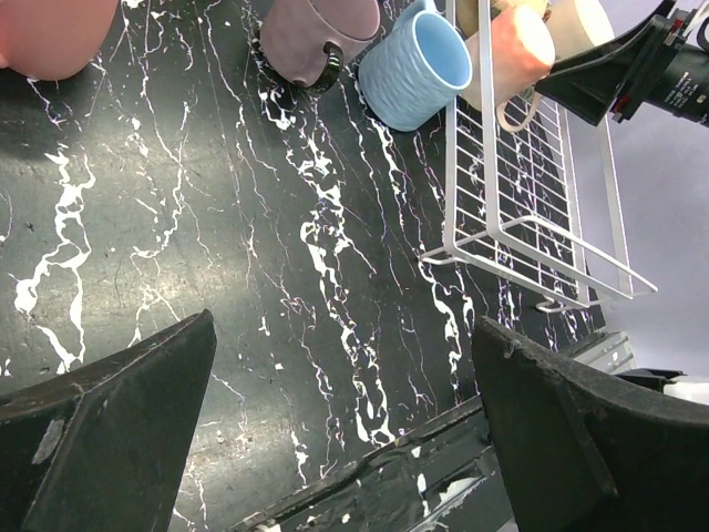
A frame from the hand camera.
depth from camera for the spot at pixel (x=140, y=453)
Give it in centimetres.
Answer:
Approx. 9.7 centimetres
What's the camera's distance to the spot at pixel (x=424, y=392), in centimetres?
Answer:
Approx. 43.8 centimetres
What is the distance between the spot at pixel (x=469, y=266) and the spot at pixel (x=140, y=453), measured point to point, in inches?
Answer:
Approx. 18.7 inches
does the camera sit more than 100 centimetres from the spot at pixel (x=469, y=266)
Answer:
No
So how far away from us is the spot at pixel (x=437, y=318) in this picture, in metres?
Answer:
Approx. 0.473 metres
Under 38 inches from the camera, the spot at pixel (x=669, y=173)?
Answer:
Yes
